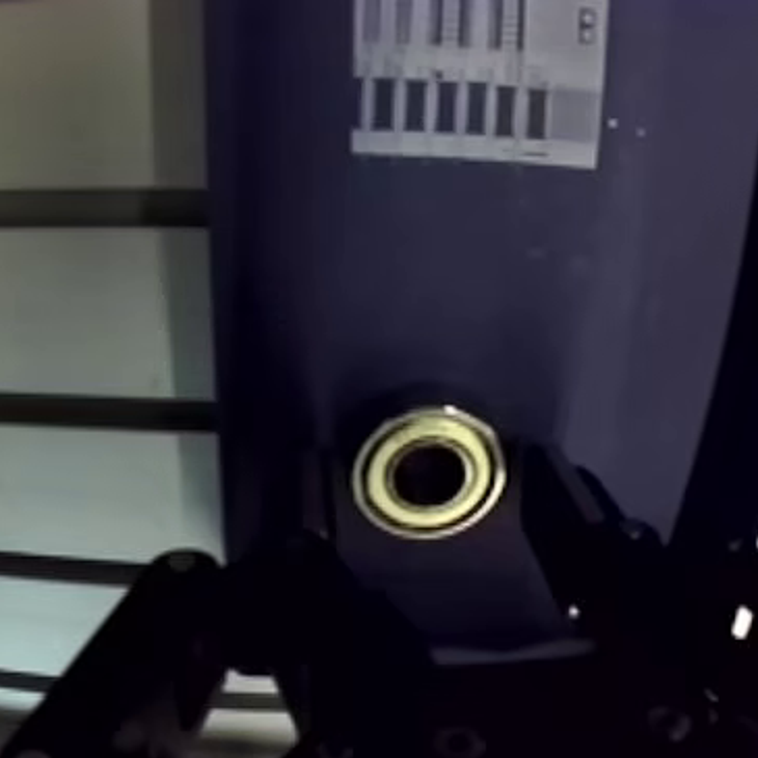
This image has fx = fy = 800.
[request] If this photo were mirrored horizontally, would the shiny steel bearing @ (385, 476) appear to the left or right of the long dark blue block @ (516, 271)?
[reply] right
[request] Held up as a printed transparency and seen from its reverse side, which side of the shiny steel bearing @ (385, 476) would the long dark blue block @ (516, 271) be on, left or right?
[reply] left
